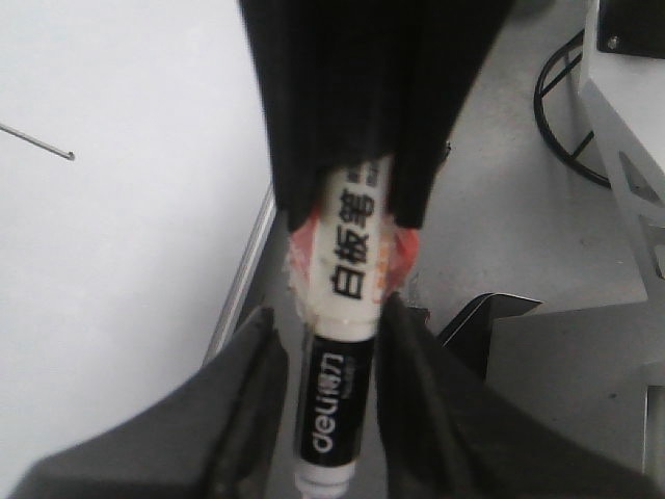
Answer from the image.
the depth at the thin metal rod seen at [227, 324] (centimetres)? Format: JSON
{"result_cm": 41.5}
